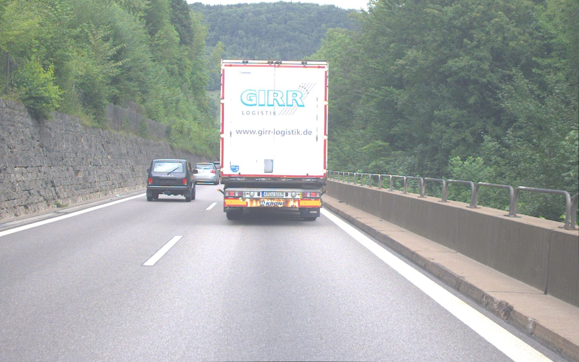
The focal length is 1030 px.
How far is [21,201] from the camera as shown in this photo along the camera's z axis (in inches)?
1033

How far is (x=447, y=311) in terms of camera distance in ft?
35.2

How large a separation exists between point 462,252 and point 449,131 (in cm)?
3168

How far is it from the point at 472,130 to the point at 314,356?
39.2m

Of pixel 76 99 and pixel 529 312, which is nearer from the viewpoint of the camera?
pixel 529 312

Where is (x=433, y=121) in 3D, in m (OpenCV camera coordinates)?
(7.54, -2.88, 53.48)

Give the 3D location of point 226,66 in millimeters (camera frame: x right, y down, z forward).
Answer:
(-1379, -2506, 23491)

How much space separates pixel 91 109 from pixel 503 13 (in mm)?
18765

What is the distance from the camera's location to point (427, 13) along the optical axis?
58.6m

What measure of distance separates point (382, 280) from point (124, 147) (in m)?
35.0

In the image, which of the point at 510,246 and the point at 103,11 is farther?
the point at 103,11

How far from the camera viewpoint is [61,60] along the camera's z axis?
1409 inches

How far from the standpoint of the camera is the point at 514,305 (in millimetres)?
10398

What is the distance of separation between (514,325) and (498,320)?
0.43 m

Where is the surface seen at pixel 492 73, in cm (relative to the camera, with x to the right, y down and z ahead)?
(901, -453, 4540)

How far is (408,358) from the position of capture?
8.18 metres

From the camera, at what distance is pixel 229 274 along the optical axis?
13.9 metres

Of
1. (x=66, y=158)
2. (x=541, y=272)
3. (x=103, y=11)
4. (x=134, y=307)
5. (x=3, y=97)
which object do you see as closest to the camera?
(x=134, y=307)

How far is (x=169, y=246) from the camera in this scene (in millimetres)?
18186

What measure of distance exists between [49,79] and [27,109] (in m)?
1.98

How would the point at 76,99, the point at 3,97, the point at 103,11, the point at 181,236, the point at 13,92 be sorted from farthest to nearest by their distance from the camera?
the point at 103,11 → the point at 76,99 → the point at 13,92 → the point at 3,97 → the point at 181,236

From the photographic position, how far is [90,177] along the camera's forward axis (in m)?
36.7
